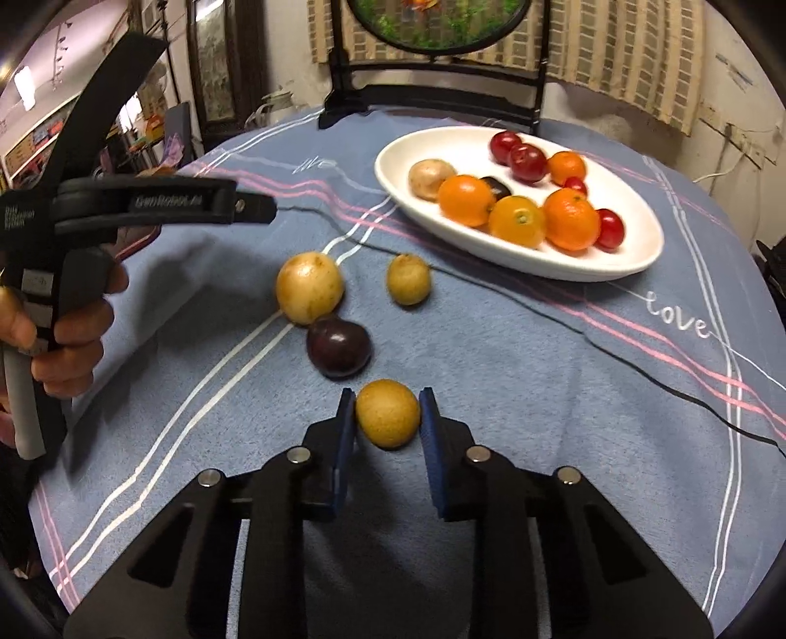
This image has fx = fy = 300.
Prompt: What's the minimum gripper opening that fits around the small round yellow-brown fruit at x=386, y=407 in cm?
Response: 2.4

Prompt: Not the pixel distance, the real one: how far is the small red tomato at x=612, y=229 from the orange at x=571, y=218 in cm?
Response: 4.5

Prompt: What's the camera's distance to the small round yellow-brown fruit at x=386, y=407 in cm?
Response: 10.8

